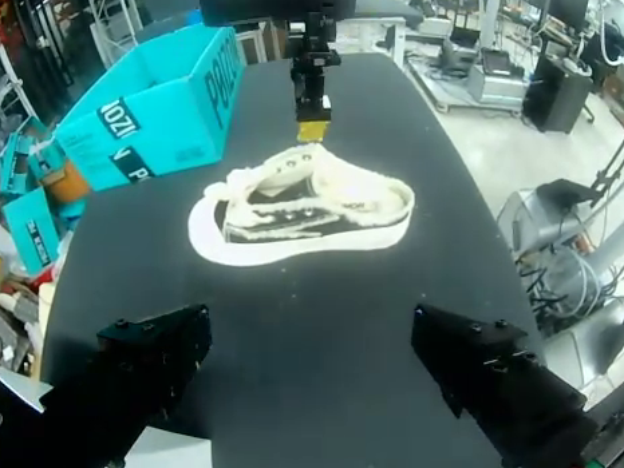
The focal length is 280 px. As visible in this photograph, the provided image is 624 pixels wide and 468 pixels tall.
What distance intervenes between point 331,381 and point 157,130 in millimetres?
396

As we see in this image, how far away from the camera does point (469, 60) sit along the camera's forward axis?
1671 mm

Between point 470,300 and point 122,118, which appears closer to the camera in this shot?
point 470,300

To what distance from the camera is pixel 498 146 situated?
1429 mm

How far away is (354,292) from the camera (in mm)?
297

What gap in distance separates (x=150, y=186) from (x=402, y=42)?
1.303 metres

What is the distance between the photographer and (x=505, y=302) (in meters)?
0.266

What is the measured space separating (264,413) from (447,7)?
156.31 inches

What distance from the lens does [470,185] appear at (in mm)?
363

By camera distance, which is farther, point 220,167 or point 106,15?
point 106,15

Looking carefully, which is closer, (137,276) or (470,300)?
(470,300)

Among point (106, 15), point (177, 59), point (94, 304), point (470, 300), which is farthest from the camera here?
point (106, 15)

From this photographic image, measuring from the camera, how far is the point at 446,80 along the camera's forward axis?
1.719 metres

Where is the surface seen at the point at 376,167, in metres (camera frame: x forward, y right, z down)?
(0.393, 0.094, -0.094)

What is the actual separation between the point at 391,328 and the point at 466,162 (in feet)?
4.661

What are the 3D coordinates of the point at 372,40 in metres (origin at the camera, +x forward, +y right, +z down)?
(2.353, 0.634, -1.958)

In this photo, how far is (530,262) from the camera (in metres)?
0.848

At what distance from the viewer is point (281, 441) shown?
8.51 inches

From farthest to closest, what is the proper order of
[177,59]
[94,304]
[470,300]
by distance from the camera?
1. [177,59]
2. [94,304]
3. [470,300]

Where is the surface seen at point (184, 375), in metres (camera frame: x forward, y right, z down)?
(0.078, -0.041, 0.047)

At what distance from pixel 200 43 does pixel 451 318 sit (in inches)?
30.36

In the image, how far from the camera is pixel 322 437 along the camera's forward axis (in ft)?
0.710

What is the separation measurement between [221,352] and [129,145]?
0.335 meters
